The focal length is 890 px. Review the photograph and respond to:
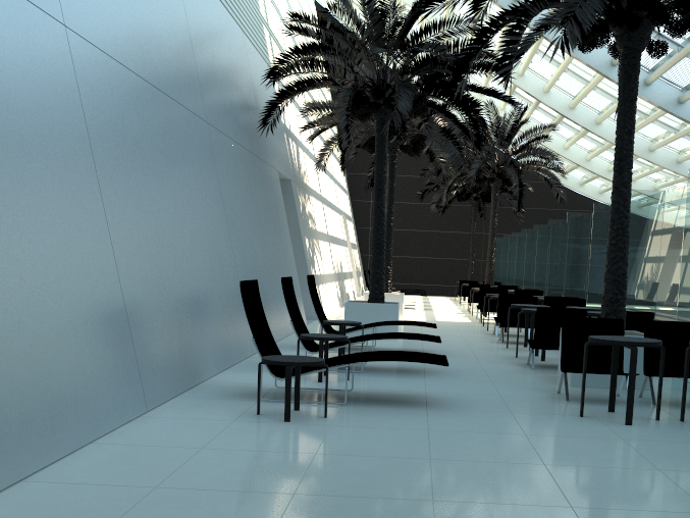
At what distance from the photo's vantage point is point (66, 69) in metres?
7.65

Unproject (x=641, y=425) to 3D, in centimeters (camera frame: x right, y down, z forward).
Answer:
(273, 152, 791)

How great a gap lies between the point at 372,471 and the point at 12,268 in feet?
8.66

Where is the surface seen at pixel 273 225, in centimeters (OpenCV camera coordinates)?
(-133, -59, 1703)

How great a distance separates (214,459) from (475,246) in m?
36.0

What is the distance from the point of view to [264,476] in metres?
5.56

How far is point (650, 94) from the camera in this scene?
22375 millimetres

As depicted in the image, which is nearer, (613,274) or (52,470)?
(52,470)

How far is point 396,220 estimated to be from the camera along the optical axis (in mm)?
41613

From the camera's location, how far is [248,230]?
14.3 m

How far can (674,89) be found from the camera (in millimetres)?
22333

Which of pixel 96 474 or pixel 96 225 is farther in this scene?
pixel 96 225

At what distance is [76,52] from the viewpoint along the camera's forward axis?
7.99 meters

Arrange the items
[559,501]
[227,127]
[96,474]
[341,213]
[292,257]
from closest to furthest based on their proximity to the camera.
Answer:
[559,501] < [96,474] < [227,127] < [292,257] < [341,213]

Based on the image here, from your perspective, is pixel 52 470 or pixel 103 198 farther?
pixel 103 198

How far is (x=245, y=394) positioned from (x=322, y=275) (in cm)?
1488

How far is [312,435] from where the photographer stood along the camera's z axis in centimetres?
694

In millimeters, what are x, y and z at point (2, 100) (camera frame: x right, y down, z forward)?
(-2267, -1029, 6274)

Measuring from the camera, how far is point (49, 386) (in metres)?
5.96

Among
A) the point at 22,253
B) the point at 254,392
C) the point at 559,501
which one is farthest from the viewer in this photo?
the point at 254,392

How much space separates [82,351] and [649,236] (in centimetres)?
934

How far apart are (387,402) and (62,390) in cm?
358

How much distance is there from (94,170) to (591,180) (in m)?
33.2
